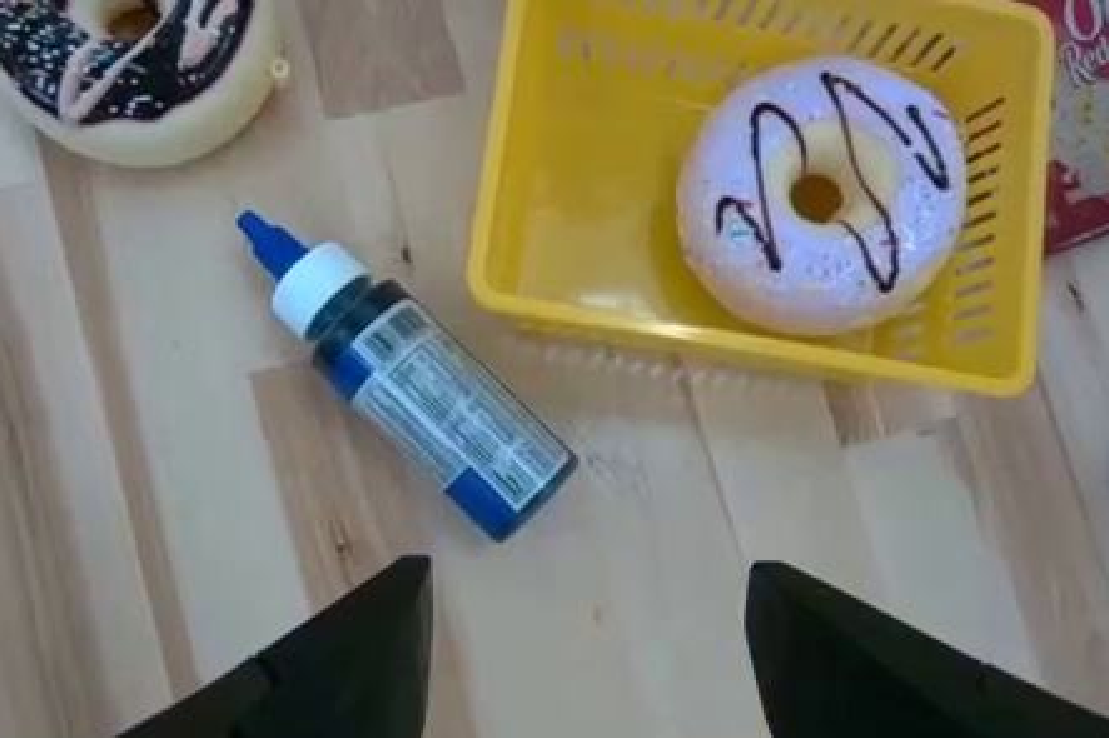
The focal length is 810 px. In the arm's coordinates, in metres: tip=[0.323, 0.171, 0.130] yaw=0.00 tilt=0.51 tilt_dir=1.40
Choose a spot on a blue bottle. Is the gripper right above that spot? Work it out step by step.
Blue bottle: pixel (409, 376)
Where the gripper would land: (506, 576)
Gap right in the image ≈ -0.030 m
Gap up in the image ≈ 0.054 m
Image right, in the arm's axes = (cos(yaw), sin(yaw)) = (cos(0.00), sin(0.00)) = (1.000, 0.000)
Image up, in the arm's axes = (-sin(yaw), cos(yaw)) = (0.000, 1.000)
Move = gap right · image right + gap up · image up = -0.030 · (1.000, 0.000) + 0.054 · (0.000, 1.000) = (-0.030, 0.054) m
Goal = tip + move = (0.323, 0.171) + (-0.030, 0.054) = (0.293, 0.225) m
Length of the move = √((-0.030)² + 0.054²) = 0.062 m
Lined up (within 0.02 m)? 0.062 ≥ 0.02, so no
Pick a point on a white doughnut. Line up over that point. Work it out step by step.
White doughnut: pixel (824, 191)
Where the gripper would land: (506, 576)
Gap right in the image ≈ 0.093 m
Gap up in the image ≈ 0.115 m
Image right, in the arm's axes = (cos(yaw), sin(yaw)) = (cos(0.00), sin(0.00)) = (1.000, 0.000)
Image up, in the arm's axes = (-sin(yaw), cos(yaw)) = (0.000, 1.000)
Move = gap right · image right + gap up · image up = 0.093 · (1.000, 0.000) + 0.115 · (0.000, 1.000) = (0.093, 0.115) m
Goal = tip + move = (0.323, 0.171) + (0.093, 0.115) = (0.416, 0.286) m
Length of the move = √(0.093² + 0.115²) = 0.148 m
Already lined up (within 0.02 m)? 0.148 ≥ 0.02, so no
